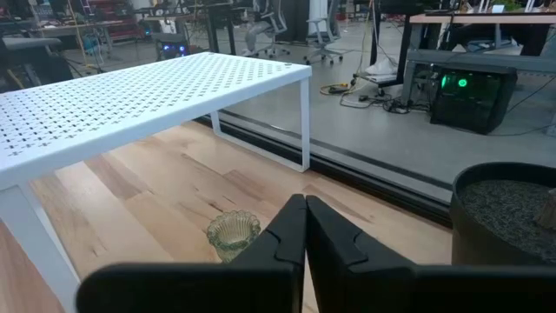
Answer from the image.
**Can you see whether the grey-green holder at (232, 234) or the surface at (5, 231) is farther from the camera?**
the surface at (5, 231)

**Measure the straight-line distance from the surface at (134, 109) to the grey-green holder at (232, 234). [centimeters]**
It's about 13.9 cm.

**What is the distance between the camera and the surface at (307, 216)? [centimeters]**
I'd say 8.6 cm.

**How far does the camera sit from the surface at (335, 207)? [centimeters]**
Somewhere near 35.7 cm.

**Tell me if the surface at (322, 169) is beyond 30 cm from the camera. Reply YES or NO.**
YES

